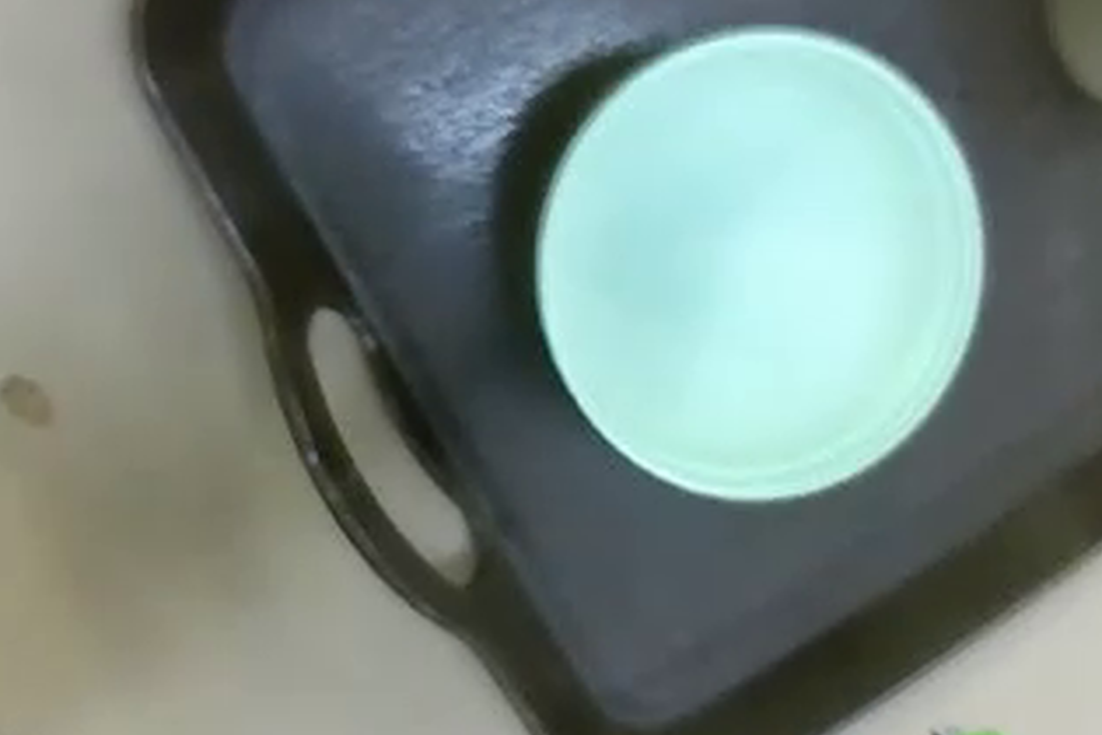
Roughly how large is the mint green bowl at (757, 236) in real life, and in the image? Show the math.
Actual size ~ 12.2 cm
Opposite edges: (759, 29), (759, 498)
Size in pixels = 498 - 29 = 469 px
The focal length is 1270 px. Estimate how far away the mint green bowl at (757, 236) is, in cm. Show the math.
Distance = focal length * actual size / size in pixels = 1270 * 12.2 / 469 = 33.0 cm
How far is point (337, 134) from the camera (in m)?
0.329
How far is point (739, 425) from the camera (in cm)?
33.3
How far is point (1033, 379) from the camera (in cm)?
41.1
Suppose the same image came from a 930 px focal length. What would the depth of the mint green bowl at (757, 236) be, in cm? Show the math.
Distance = focal length * actual size / size in pixels = 930 * 12.2 / 469 = 24.2 cm
